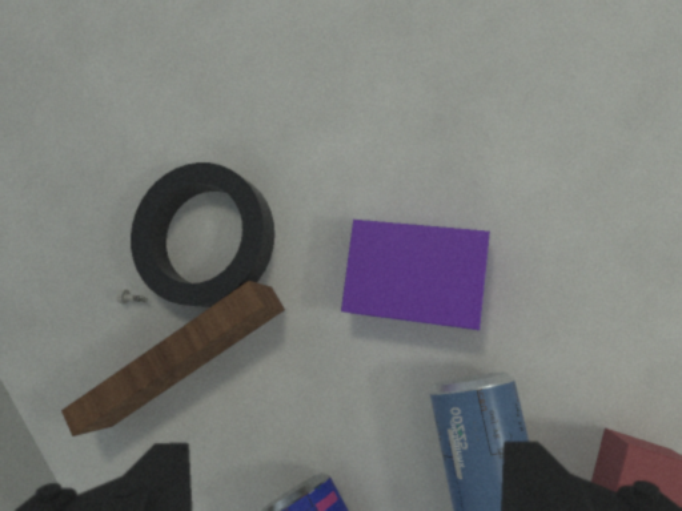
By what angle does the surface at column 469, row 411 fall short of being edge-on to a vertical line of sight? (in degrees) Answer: ~82°
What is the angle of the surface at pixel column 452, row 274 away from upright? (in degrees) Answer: ~90°
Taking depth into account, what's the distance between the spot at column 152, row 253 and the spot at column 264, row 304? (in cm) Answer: ~10.7 centimeters
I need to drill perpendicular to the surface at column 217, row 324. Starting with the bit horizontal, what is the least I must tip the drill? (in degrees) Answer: ~90°
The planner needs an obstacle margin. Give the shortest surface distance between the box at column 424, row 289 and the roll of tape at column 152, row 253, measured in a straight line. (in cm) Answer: ~6.6 centimeters
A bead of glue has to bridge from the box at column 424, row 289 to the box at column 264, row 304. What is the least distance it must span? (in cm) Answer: ~4.9 centimeters
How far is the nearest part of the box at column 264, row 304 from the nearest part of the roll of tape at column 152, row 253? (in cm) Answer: ~0.7 centimeters
